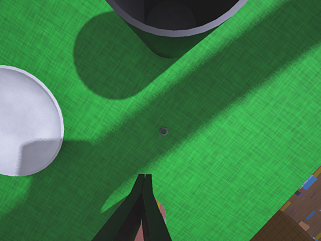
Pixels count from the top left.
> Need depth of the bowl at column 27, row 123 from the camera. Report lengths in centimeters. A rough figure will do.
20 cm
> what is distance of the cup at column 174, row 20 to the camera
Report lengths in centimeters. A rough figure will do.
17 cm
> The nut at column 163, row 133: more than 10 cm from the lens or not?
yes
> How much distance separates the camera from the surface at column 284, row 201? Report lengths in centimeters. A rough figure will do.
21 cm
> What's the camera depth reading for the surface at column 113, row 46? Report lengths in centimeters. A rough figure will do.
18 cm
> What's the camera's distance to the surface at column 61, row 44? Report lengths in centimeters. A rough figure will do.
18 cm
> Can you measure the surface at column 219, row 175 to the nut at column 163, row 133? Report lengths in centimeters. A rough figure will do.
9 cm
